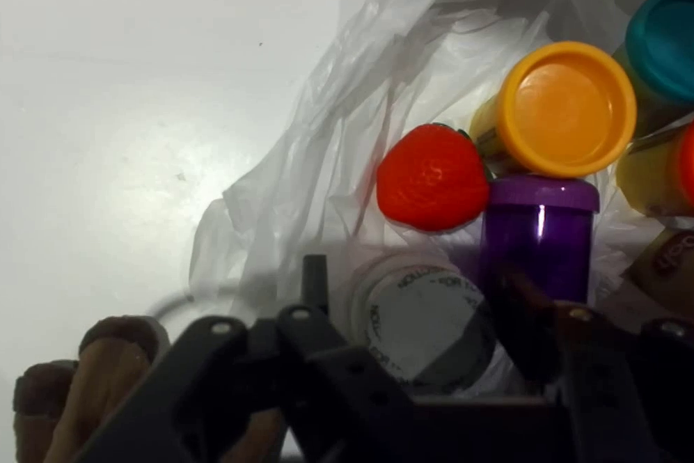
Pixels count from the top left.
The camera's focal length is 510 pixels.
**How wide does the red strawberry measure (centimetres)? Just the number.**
4.3

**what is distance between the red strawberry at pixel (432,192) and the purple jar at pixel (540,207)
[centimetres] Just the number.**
4.3

